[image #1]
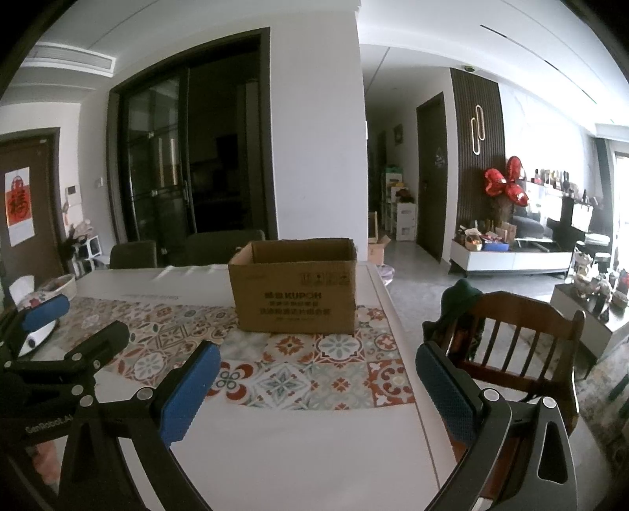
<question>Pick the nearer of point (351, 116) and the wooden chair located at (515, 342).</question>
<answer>The wooden chair located at (515, 342)</answer>
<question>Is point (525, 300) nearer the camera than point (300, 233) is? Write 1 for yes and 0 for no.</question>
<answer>1</answer>
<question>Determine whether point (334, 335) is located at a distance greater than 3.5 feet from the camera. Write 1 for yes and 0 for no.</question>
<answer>0</answer>
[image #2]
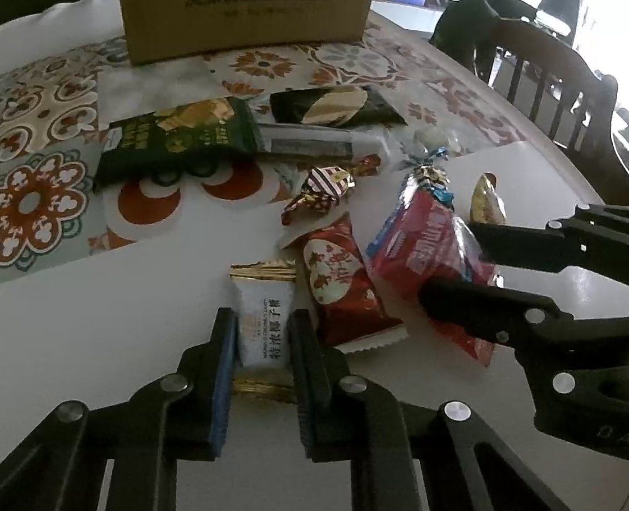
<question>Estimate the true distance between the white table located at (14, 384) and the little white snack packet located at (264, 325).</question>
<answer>0.3 feet</answer>
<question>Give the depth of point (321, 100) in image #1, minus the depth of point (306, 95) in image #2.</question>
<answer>3.4 feet</answer>
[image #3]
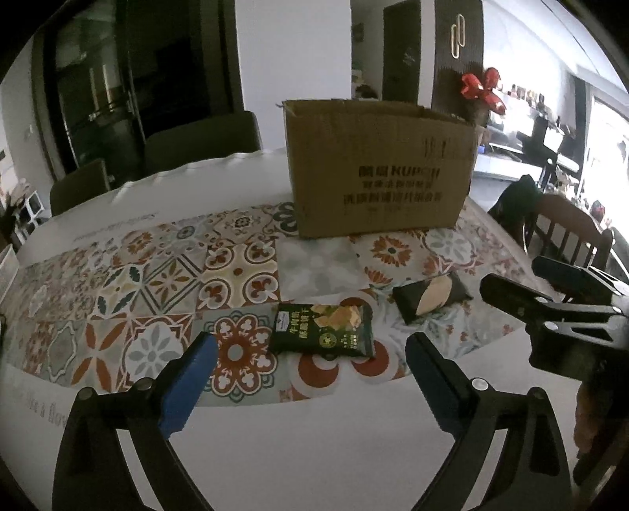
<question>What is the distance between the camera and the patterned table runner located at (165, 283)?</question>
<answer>0.8 feet</answer>
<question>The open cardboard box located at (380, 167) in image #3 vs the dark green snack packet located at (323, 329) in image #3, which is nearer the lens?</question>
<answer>The dark green snack packet</answer>
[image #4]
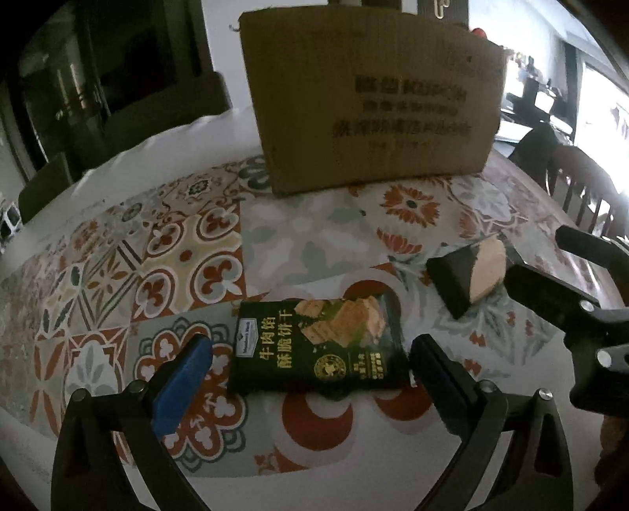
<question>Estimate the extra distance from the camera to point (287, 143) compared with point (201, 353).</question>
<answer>0.2 feet</answer>
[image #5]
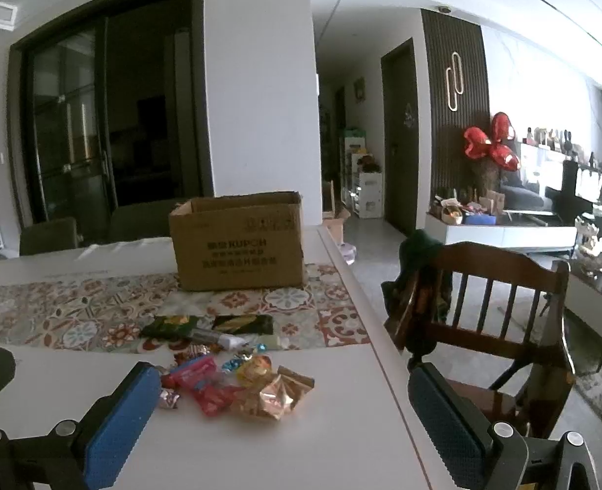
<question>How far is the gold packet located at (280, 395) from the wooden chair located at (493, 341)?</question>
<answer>1.6 feet</answer>
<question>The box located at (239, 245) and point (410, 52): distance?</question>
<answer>9.7 feet</answer>
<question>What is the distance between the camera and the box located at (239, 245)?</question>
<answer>1.7 feet</answer>
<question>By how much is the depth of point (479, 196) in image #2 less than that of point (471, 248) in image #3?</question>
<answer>0.4 feet</answer>
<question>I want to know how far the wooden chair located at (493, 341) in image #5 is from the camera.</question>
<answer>1.7 feet</answer>
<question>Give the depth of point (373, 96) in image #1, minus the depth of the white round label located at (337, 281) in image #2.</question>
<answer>9.2 feet</answer>
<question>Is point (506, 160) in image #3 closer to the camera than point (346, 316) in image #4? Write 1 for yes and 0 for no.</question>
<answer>0</answer>
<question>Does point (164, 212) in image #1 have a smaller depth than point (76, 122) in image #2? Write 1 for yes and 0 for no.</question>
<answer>0</answer>
